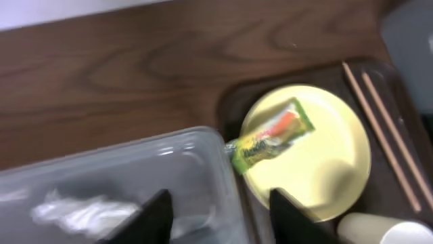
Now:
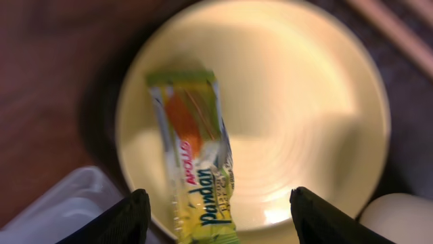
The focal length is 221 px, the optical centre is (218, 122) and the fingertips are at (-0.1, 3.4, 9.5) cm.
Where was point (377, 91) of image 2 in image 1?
[368, 156]
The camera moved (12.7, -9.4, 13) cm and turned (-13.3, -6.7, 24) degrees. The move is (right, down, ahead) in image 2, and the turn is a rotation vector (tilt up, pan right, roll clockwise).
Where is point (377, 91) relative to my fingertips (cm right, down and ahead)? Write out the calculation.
Match in image 1: (368, 156)
Lens distortion: small
Without the rotation = (368, 156) rotated by (13.3, 6.7, -24) degrees = (403, 29)
Parallax in y = 29 - 91 = -62 px
Pixels from centre = 29 - 122 = -93 px
Depth = (focal length · move down - pixels from centre · move ahead) / parallax = (221 · (-9.4) - (-93) · 13) / (-62) = (-2077.4 - (-1209)) / (-62) = -868.4 / (-62) = 14.0 cm
Right of the camera ≈ 10.3 cm
Down from the camera ≈ -2.0 cm
Offset = (right, down, depth) - fingertips = (10.3, -2.0, 14.0) - (-0.1, 3.4, 9.5) = (10.4, -5.4, 4.5) cm
Would closing now pinch that exact spot? no
